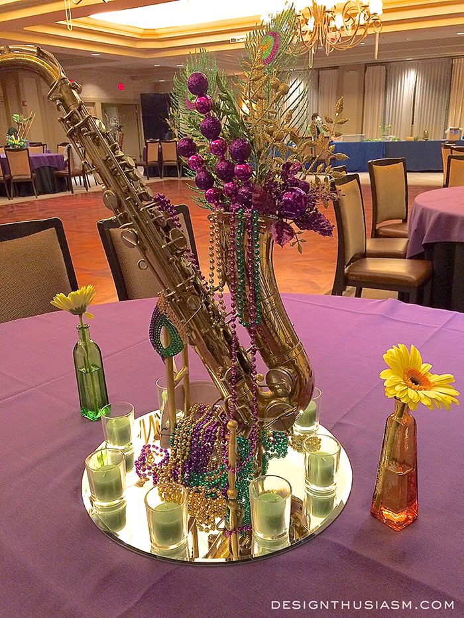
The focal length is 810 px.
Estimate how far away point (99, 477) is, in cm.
90.2
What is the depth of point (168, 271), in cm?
89.4
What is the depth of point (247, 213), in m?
0.832
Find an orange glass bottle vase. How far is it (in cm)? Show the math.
Position in the image: (397, 471)
Opposite edges: (394, 529), (401, 402)
Apparent size = sqrt((401 - 394)^2 + (529 - 402)^2) = 127 px
Real size: about 13.7 cm
Distance from the camera = focal length * real size / apparent size = 810 * 13.7 / 127 = 87.4 cm
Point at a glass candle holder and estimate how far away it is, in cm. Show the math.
Position in the image: (167, 516)
Opposite edges: (167, 484), (167, 550)
Apparent size = 550 - 484 = 66 px
Real size: about 6.9 cm
Distance from the camera = focal length * real size / apparent size = 810 * 6.9 / 66 = 84.7 cm
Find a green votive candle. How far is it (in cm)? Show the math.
Position in the image: (270, 514)
Opposite edges: (269, 491), (270, 536)
Apparent size = sqrt((270 - 269)^2 + (536 - 491)^2) = 45 px
Real size: about 4.7 cm
Distance from the camera = focal length * real size / apparent size = 810 * 4.7 / 45 = 84.6 cm
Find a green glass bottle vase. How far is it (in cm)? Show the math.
Position in the image: (89, 375)
Opposite edges: (83, 322), (95, 420)
Apparent size = sqrt((95 - 83)^2 + (420 - 322)^2) = 99 px
Real size: about 13.6 cm
Distance from the camera = focal length * real size / apparent size = 810 * 13.6 / 99 = 111.3 cm
